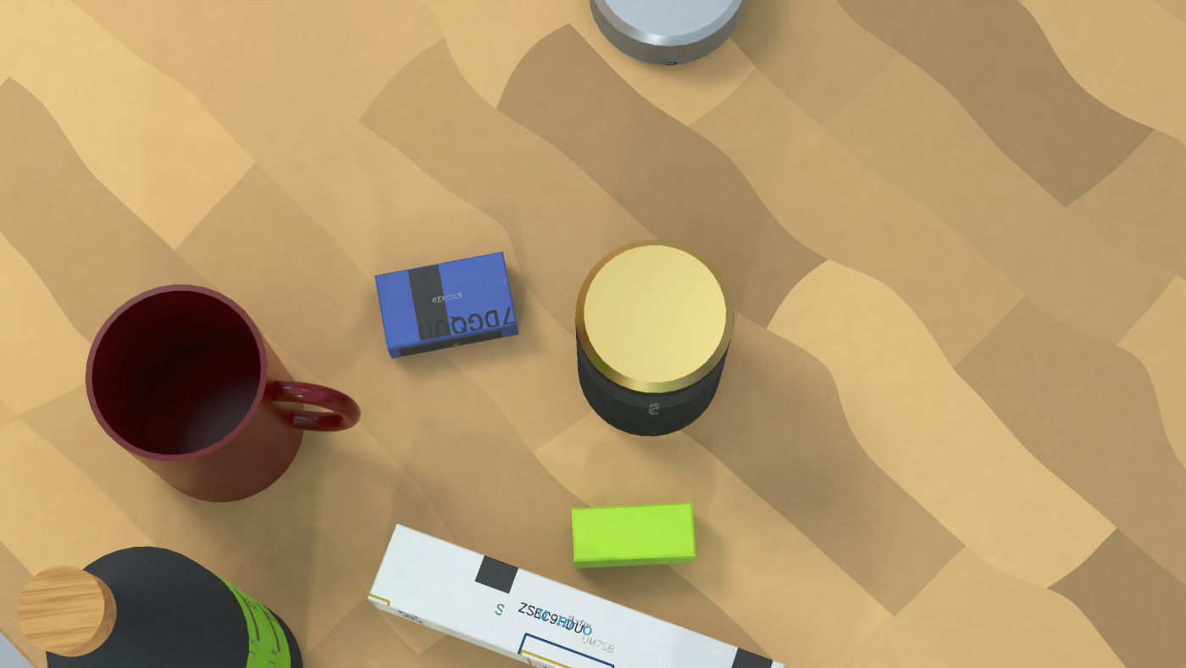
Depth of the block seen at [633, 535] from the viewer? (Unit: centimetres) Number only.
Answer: 93.4
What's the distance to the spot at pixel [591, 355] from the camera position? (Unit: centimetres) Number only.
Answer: 87.5
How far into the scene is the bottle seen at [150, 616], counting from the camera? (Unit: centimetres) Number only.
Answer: 71.8
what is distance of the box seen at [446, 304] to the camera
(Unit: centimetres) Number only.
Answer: 97.0
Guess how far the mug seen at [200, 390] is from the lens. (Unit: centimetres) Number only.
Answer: 97.8
